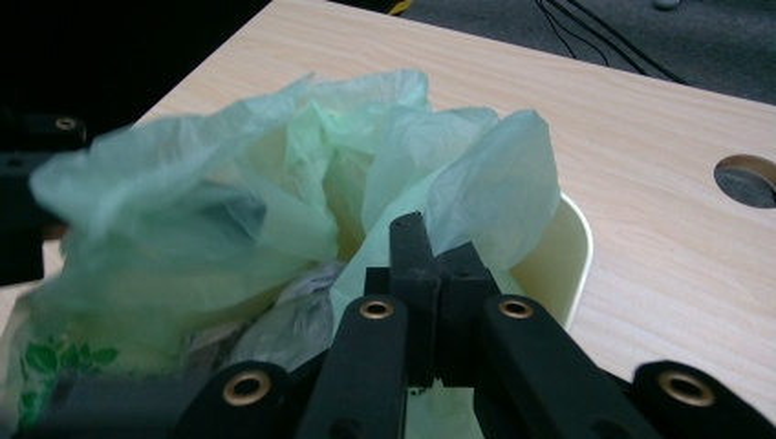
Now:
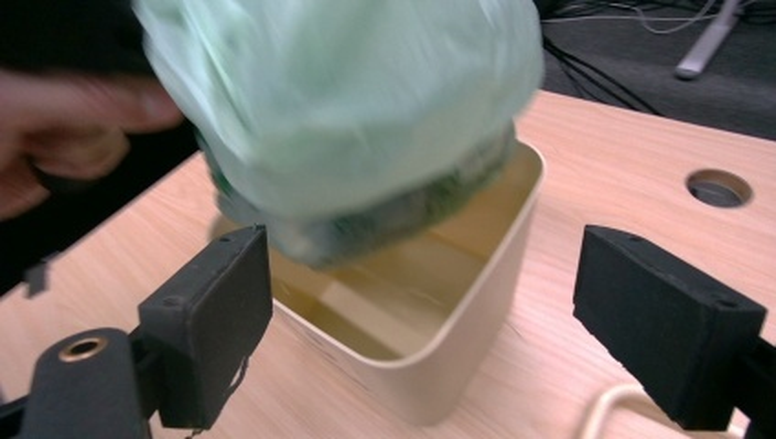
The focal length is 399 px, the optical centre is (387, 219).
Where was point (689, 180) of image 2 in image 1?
[716, 168]
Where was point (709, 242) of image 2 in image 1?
[748, 256]
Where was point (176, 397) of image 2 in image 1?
on the gripper
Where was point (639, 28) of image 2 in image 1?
out of view
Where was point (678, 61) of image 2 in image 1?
out of view
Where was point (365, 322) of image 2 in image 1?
hidden
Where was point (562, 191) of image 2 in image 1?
[567, 190]
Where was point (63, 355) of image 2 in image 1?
on the gripper
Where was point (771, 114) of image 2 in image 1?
[750, 46]
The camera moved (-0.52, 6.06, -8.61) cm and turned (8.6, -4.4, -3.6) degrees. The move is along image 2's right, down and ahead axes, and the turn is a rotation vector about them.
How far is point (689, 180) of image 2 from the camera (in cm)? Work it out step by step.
In image 1: (716, 168)
Lens distortion: small
Corrected for the turn = (716, 168) rotated by (-8.6, 4.4, 3.6) degrees = (770, 250)
Parallax in x = 770 − 689 = 81 px
Pixels from centre = 770 − 387 = 383 px
Depth = (focal length × move right − pixels from centre × move ahead) / parallax = (399 × (-0.52) − 383 × (-8.61)) / 81 = (-207.48 − (-3297.63)) / 81 = 3090.15 / 81 = 38.1 cm
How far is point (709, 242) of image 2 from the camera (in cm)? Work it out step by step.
In image 1: (748, 256)
Lens distortion: small
Corrected for the turn = (748, 256) rotated by (-8.6, 4.4, 3.6) degrees = (816, 350)
Parallax in y = 350 − 242 = 108 px
Pixels from centre = 350 − 219 = 131 px
Depth = (focal length × move down − pixels from centre × move ahead) / parallax = (399 × 6.06 − 131 × (-8.61)) / 108 = (2417.94 − (-1127.91)) / 108 = 3545.85 / 108 = 32.8 cm
